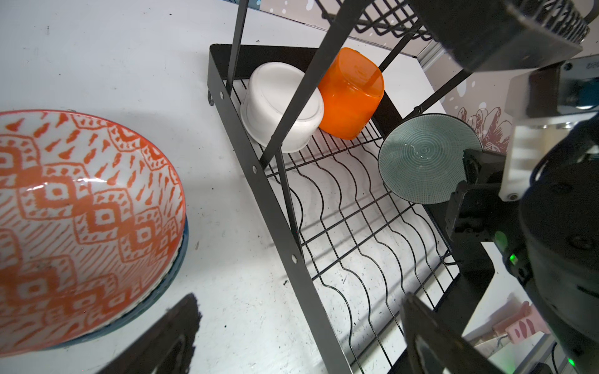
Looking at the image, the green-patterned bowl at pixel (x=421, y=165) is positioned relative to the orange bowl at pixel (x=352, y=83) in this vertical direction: down.
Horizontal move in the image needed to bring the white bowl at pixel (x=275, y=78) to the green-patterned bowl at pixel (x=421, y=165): right.
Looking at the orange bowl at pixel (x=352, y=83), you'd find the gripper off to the left in this shot.
